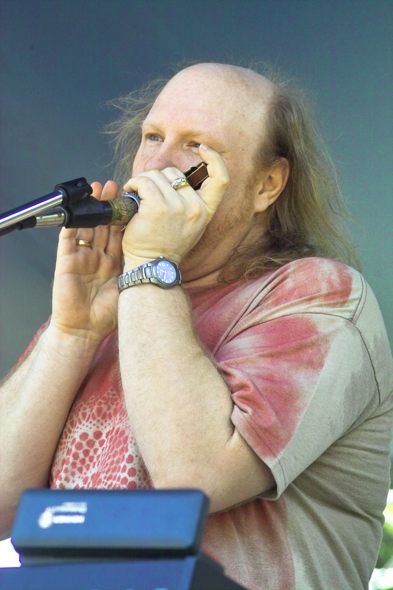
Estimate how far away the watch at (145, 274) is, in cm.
348.0
